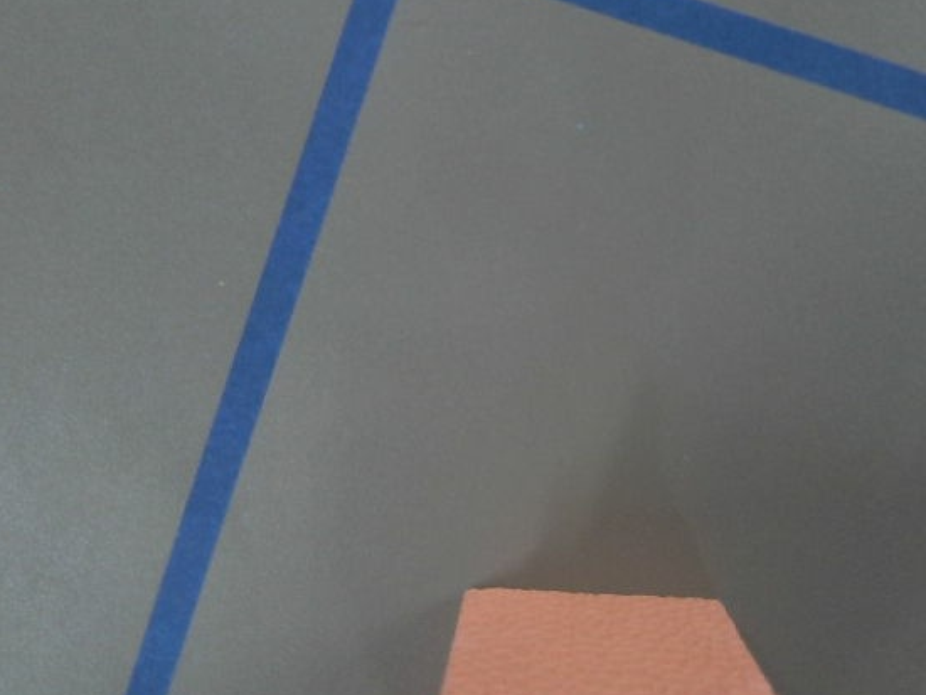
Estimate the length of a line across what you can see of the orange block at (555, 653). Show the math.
True span ≈ 5.9 cm
Edges: (452, 653), (748, 653)
Apparent span = 748 − 452 = 296 px
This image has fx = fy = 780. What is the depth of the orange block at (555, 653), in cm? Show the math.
Depth = focal length × true span ÷ apparent span = 780 × 5.9 ÷ 296 = 15.5 cm
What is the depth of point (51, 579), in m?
0.195
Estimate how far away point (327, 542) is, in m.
0.191
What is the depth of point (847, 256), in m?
0.182
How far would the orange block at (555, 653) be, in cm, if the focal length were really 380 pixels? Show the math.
Depth = focal length × true span ÷ apparent span = 380 × 5.9 ÷ 296 = 7.6 cm
